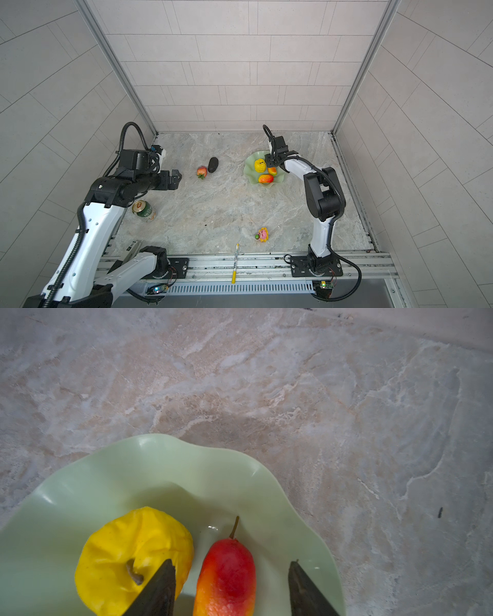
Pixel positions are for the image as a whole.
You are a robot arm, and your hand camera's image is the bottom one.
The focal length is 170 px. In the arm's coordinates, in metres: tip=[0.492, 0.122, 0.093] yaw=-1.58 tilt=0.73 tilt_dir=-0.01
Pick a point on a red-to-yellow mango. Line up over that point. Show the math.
Red-to-yellow mango: pixel (226, 574)
Going straight down, the gripper lands at: (237, 557)
Gap right in the image ≈ -0.007 m
Gap up in the image ≈ -0.009 m
Image right, in the arm's axes = (cos(yaw), sin(yaw)) = (cos(-1.58), sin(-1.58)) = (-0.009, -1.000)
Image up, in the arm's axes = (-sin(yaw), cos(yaw)) = (1.000, -0.009)
Move = gap right × image right + gap up × image up = -0.007 × (-0.009, -1.000) + (-0.009) × (1.000, -0.009) = (-0.009, 0.007) m
New position = tip + move = (0.492, 0.122) + (-0.009, 0.007) = (0.483, 0.129) m
Distance to move = √((-0.009)² + 0.007²) = 0.011 m
Lined up before the move (within 0.02 m)? 0.011 < 0.02, so yes
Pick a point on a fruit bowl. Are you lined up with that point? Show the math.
Fruit bowl: pixel (159, 472)
Going straight down, the gripper lands at: (237, 557)
Gap right in the image ≈ -0.059 m
Gap up in the image ≈ 0.055 m
Image right, in the arm's axes = (cos(yaw), sin(yaw)) = (cos(-1.58), sin(-1.58)) = (-0.009, -1.000)
Image up, in the arm's axes = (-sin(yaw), cos(yaw)) = (1.000, -0.009)
Move = gap right × image right + gap up × image up = -0.059 × (-0.009, -1.000) + 0.055 × (1.000, -0.009) = (0.056, 0.059) m
New position = tip + move = (0.492, 0.122) + (0.056, 0.059) = (0.548, 0.181) m
Distance to move = √(0.056² + 0.059²) = 0.081 m
Lined up (within 0.02 m)? 0.081 ≥ 0.02, so no
